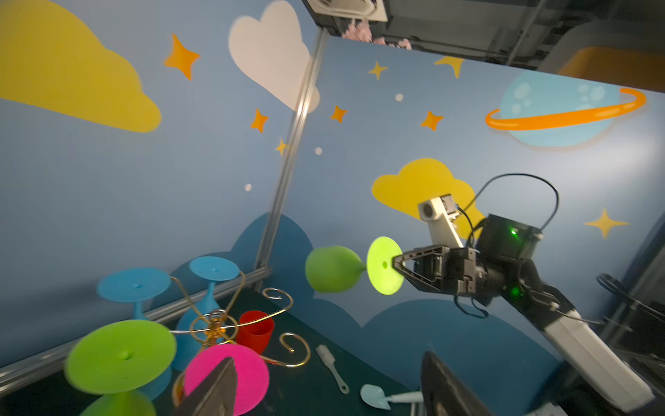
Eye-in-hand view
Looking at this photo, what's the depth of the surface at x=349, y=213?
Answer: 0.830 metres
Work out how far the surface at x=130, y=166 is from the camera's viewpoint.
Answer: 0.435 metres
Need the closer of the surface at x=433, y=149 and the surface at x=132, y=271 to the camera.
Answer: the surface at x=132, y=271
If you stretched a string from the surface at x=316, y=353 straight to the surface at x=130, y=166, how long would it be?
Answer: 0.676 metres
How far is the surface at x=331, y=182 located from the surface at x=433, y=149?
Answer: 0.345 metres
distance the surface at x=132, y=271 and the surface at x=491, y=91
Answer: 0.901 metres
